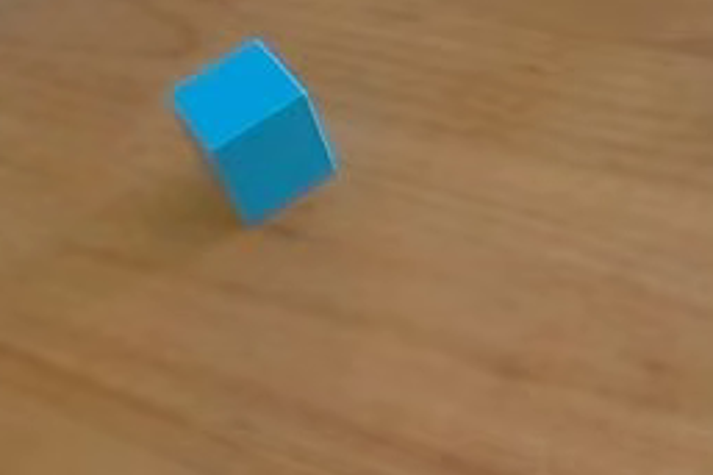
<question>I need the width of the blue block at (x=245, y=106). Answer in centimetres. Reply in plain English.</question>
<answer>The real width of the blue block at (x=245, y=106) is roughly 2.9 cm.</answer>
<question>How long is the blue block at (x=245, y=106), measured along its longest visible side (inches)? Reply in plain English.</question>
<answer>Measured along its longest side, the blue block at (x=245, y=106) is about 1.7 in.</answer>
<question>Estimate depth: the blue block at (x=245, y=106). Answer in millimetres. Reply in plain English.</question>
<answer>Along the camera's viewing axis, the blue block at (x=245, y=106) is 283 mm out.</answer>
